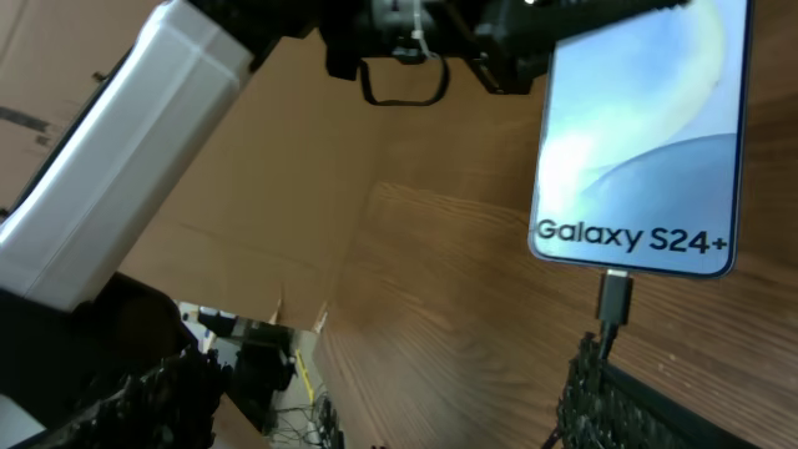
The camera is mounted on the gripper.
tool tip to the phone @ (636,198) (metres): 0.13
